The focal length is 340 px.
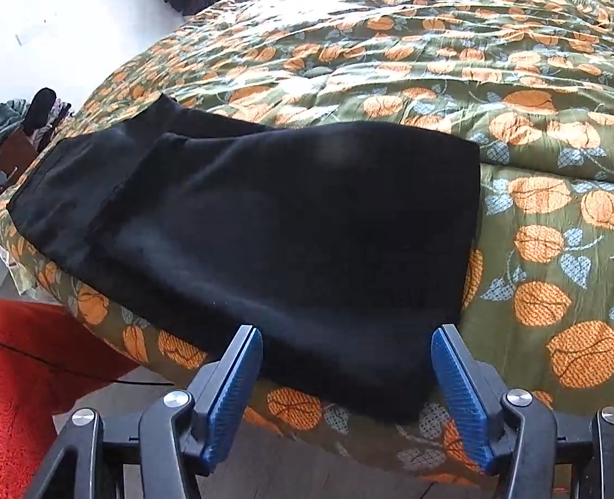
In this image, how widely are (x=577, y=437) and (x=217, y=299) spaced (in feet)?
0.603

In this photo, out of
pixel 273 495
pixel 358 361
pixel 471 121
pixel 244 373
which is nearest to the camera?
pixel 244 373

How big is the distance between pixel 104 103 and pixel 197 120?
1.937 feet

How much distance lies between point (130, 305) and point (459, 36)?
1.647 feet

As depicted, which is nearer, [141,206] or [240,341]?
[240,341]

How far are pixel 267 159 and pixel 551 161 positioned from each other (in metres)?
0.209

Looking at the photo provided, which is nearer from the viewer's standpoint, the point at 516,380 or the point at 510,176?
the point at 516,380

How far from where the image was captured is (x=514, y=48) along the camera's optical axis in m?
0.332

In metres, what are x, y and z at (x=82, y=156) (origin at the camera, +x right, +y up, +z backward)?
(-0.309, 0.122, -0.377)

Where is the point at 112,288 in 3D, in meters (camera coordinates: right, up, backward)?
(-0.156, -0.031, -0.237)

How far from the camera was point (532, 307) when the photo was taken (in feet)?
0.450

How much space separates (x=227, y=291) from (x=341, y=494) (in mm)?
512

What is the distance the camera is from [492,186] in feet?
0.632

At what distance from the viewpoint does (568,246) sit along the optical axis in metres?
0.144

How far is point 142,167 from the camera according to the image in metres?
0.296

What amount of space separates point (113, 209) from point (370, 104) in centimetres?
26.0

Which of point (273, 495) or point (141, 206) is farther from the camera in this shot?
point (273, 495)

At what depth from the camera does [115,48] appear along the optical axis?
1809 mm

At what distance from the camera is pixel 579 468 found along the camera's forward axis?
51 mm

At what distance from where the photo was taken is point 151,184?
288 mm

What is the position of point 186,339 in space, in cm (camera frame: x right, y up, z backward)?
(-7.5, -5.5, -19.4)

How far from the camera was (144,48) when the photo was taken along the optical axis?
2037 mm

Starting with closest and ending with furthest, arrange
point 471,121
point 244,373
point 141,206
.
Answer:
point 244,373 → point 471,121 → point 141,206
